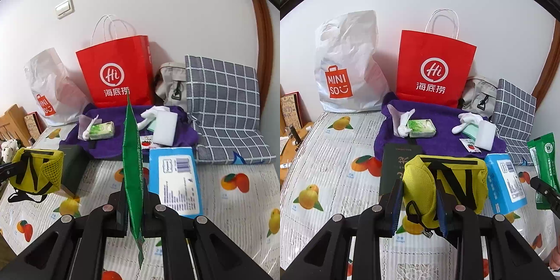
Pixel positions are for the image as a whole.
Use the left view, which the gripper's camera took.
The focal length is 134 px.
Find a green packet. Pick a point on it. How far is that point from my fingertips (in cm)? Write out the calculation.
Where the fingertips would meet: at (135, 184), depth ≈ 12.9 cm
Green packet: at (133, 165), depth ≈ 8.4 cm
Ahead = object depth − fingertip depth = 8.4 − 12.9 = -4.5 cm
Right of the fingertips ≈ -0.2 cm
Down from the fingertips ≈ -2.5 cm
Total distance = √(ahead² + right² + down²) = √((-4.5)² + (-0.2)² + (-2.5)²) = 5.2 cm
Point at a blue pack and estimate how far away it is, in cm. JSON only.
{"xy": [176, 177], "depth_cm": 21.7}
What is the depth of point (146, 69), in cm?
36.6
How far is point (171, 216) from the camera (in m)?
0.07
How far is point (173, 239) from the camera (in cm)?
5.1
